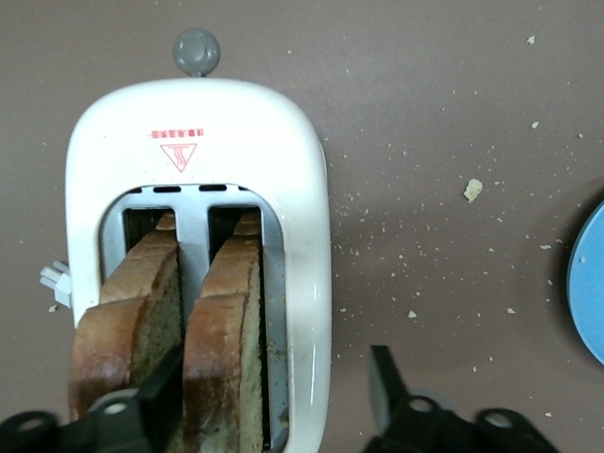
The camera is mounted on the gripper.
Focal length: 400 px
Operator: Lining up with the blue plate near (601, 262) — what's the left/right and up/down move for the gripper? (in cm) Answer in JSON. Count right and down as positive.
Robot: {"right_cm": 26.8, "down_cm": -0.1}
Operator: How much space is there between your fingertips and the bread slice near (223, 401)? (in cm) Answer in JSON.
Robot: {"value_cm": 4.0}
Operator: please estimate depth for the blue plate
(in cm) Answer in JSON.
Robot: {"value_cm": 34.5}
